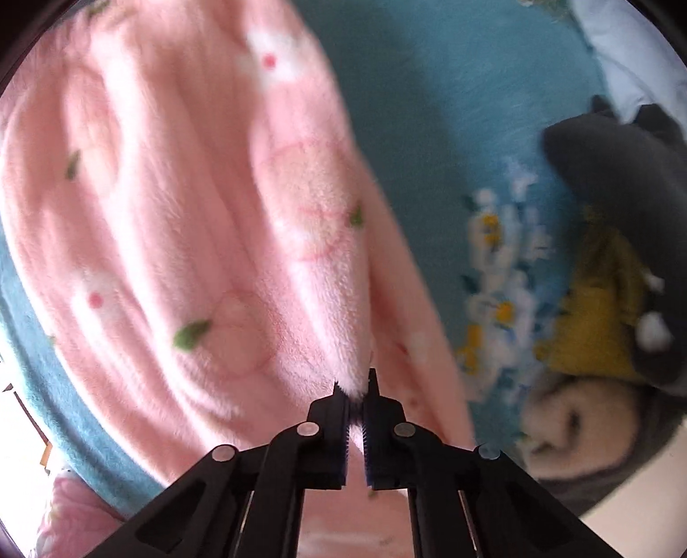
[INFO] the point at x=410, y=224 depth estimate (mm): 148
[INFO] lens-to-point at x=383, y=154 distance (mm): 136
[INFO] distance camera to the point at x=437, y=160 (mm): 142
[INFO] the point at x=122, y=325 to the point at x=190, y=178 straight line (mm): 99
